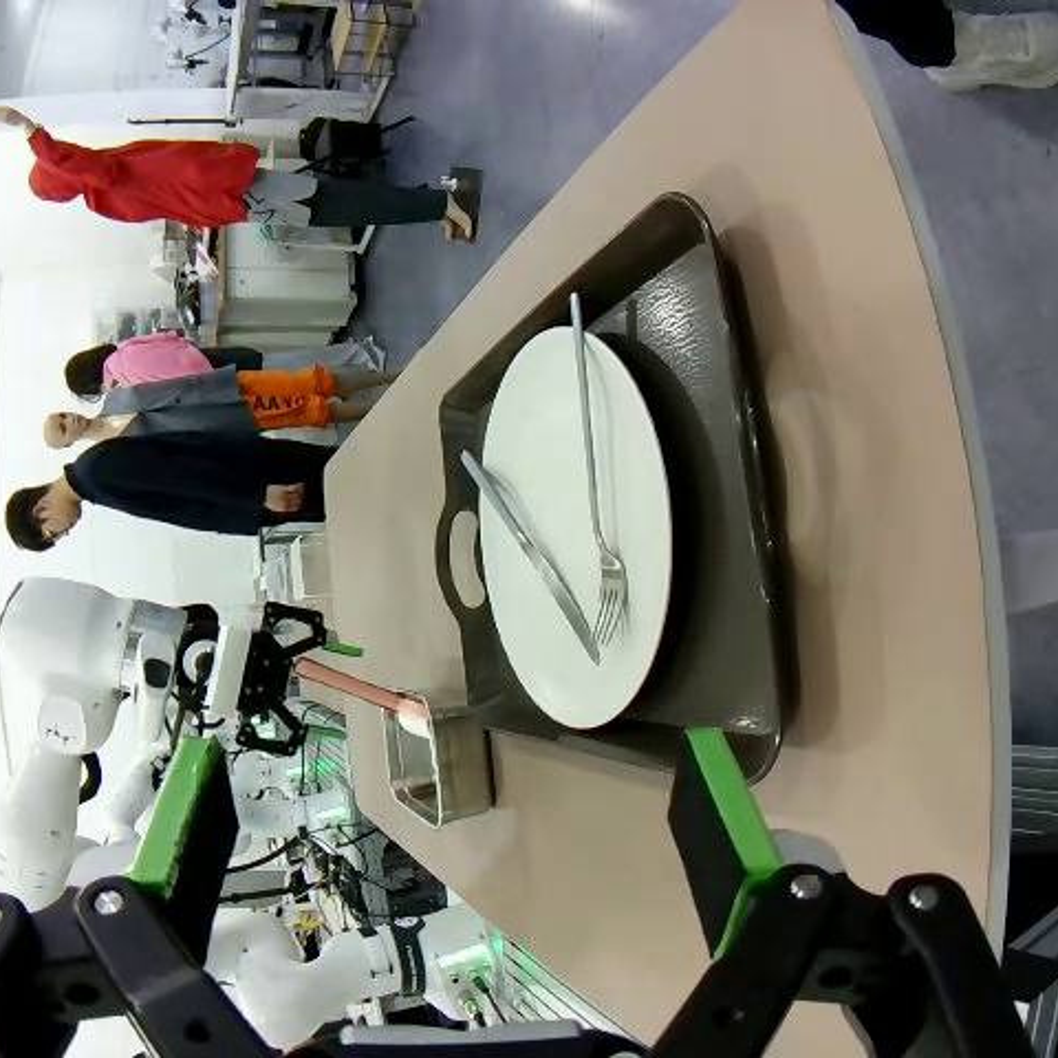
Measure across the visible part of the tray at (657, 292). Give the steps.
Real size ~ 30.0 cm
Edge pixels: (579, 268), (631, 761)
Size in pixels = sqrt((631 - 579)**2 + (761 - 268)**2) = 496 px
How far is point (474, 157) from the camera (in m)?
2.59
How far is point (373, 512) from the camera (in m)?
1.05
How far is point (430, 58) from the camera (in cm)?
293.9
